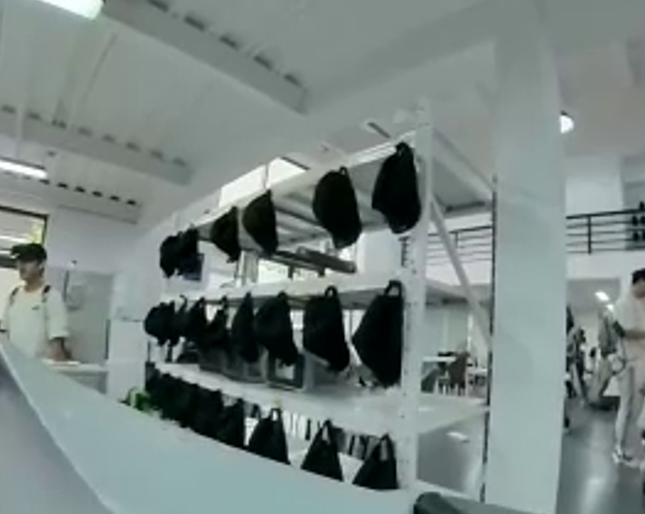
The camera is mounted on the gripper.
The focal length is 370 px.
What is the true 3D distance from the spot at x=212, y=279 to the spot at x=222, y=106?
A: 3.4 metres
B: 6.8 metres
A

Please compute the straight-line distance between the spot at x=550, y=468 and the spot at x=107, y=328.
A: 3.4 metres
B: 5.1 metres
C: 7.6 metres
B

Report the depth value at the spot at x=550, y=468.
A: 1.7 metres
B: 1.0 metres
B

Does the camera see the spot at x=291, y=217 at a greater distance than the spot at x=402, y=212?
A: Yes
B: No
A

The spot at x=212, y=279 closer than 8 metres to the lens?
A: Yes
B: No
A

